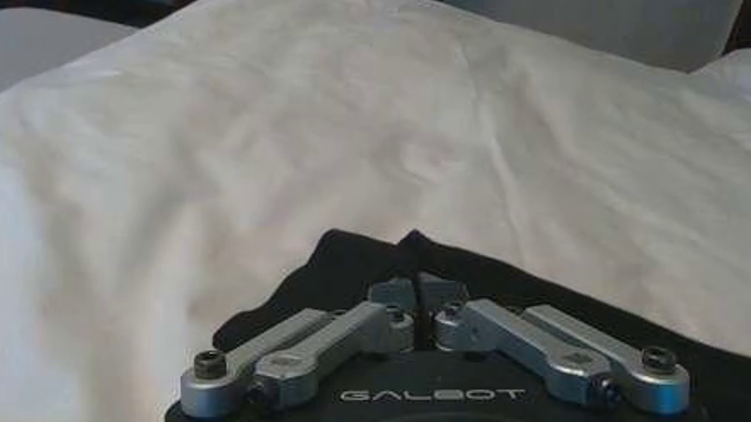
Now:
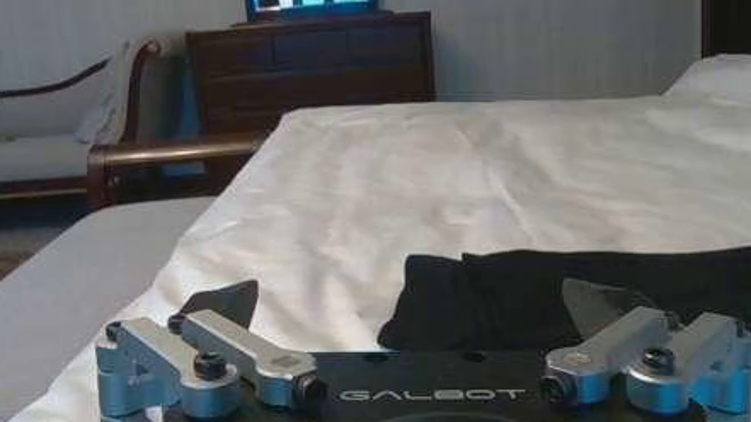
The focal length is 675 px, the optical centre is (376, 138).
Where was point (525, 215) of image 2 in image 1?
[515, 188]
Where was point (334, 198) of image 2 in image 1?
[265, 81]
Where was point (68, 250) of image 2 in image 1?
out of view
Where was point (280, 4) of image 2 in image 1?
out of view
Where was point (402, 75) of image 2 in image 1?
out of view
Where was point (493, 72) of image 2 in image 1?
out of view
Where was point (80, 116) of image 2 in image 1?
out of view
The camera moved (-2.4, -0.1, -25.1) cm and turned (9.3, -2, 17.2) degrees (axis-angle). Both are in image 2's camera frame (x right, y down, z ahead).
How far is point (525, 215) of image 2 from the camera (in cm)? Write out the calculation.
In image 1: (515, 188)
Lens distortion: small
Without the rotation = (515, 188) rotated by (-9.3, 2, -17.2) degrees = (568, 251)
Shift in x = 568 - 525 = 43 px
Pixels from centre = 568 - 376 = 192 px
Depth = (focal length × move right - pixels from centre × move ahead) / shift = (675 × (-2.4) - 192 × (-25.1)) / 43 = (-1620 - (-4819.2)) / 43 = 3199.2 / 43 = 74.4 cm
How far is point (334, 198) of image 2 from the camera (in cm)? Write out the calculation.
In image 1: (265, 81)
Lens distortion: small
Without the rotation = (265, 81) rotated by (-9.3, 2, -17.2) degrees = (293, 221)
Shift in x = 293 - 334 = -41 px
Pixels from centre = 293 - 376 = -83 px
Depth = (focal length × move right - pixels from centre × move ahead) / shift = (675 × (-2.4) - (-83) × (-25.1)) / (-41) = (-1620 - 2083.3) / (-41) = -3703.3 / (-41) = 90.3 cm
